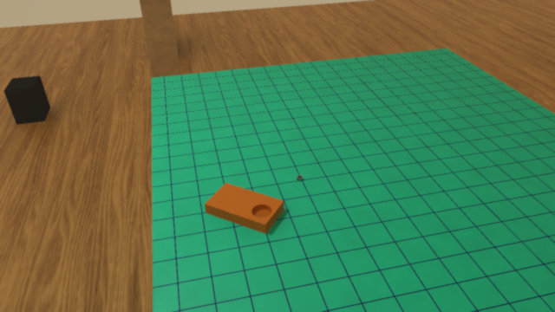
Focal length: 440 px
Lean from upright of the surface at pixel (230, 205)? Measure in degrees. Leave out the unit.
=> 90
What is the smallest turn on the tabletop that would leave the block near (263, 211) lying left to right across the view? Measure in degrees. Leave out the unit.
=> 27
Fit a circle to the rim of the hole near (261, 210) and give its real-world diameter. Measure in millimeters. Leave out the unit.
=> 38
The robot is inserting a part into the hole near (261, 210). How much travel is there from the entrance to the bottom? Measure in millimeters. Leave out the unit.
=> 11
